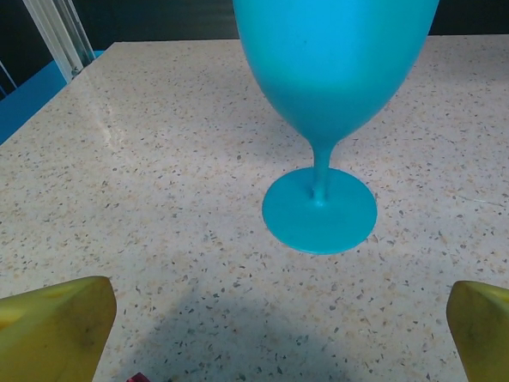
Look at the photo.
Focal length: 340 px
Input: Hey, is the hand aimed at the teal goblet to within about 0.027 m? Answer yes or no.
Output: No.
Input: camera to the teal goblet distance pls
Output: Close to 0.214 m.
